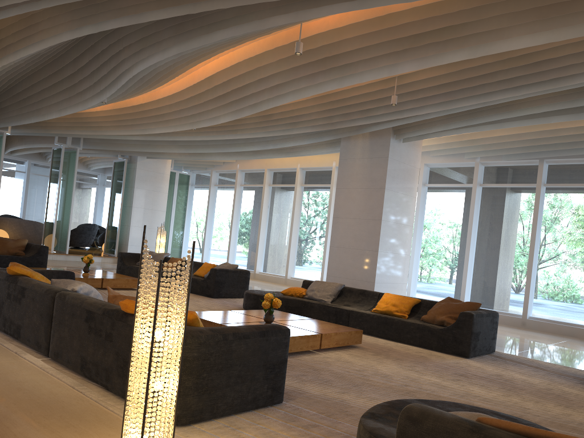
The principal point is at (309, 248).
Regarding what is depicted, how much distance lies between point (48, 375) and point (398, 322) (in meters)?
4.45

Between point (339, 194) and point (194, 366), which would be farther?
point (339, 194)

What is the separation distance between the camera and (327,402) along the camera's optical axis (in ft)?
12.7

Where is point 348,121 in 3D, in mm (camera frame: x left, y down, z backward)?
(-732, -2360, -9440)

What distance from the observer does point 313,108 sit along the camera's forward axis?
9.63m

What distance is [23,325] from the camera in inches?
181

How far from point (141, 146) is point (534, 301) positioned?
449 inches

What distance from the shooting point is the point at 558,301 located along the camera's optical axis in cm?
1024

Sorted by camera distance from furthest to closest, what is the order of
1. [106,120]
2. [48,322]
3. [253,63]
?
[106,120] → [253,63] → [48,322]

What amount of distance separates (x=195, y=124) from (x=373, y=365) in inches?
302

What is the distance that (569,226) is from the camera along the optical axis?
33.5 ft

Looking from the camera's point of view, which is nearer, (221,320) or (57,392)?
(57,392)

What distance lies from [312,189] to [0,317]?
10.6 m

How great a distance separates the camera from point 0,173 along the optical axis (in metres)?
13.7

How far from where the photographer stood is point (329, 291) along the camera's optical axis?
8.30 metres

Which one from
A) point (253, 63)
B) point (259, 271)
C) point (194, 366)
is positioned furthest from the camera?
point (259, 271)

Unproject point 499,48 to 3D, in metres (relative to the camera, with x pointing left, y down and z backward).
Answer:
(-2.06, -2.16, -5.48)

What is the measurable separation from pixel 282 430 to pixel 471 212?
9225 mm

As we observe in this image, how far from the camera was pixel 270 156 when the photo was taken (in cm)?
1367

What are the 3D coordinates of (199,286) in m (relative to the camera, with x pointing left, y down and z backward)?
(2.16, 0.75, -9.90)

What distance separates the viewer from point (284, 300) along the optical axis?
8157 millimetres

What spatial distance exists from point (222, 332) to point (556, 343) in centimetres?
741

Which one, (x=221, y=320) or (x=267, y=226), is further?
(x=267, y=226)
